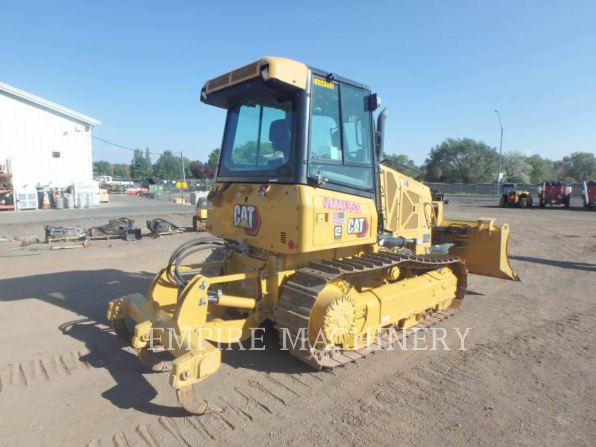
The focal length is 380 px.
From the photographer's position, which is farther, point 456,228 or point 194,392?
point 456,228

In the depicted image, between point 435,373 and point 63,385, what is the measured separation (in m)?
3.54

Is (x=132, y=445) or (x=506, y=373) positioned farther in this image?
(x=506, y=373)

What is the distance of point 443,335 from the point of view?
4.79 metres

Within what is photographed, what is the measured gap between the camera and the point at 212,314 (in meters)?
4.53

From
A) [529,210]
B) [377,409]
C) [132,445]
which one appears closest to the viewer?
[132,445]

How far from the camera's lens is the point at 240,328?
3807mm

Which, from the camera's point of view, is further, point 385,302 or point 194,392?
point 385,302

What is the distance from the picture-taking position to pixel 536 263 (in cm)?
915

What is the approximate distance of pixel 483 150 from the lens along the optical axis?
193 ft

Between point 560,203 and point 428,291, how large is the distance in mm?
30871

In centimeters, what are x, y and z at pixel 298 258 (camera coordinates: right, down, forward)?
(1, 38, 408)

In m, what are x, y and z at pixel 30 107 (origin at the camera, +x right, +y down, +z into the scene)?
(-15.87, -6.89, 22.55)

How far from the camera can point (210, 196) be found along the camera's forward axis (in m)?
4.62

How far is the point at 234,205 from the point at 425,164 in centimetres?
6690

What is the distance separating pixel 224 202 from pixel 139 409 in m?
2.27

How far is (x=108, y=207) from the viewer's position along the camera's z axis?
2161cm

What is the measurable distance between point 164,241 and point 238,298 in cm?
863

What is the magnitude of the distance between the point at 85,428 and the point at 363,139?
3719 millimetres

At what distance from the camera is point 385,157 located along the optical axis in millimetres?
5195

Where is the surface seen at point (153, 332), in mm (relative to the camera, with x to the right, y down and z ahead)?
(-1308, 983, 3434)

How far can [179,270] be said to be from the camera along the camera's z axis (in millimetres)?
4320

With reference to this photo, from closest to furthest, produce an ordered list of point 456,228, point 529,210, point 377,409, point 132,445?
1. point 132,445
2. point 377,409
3. point 456,228
4. point 529,210
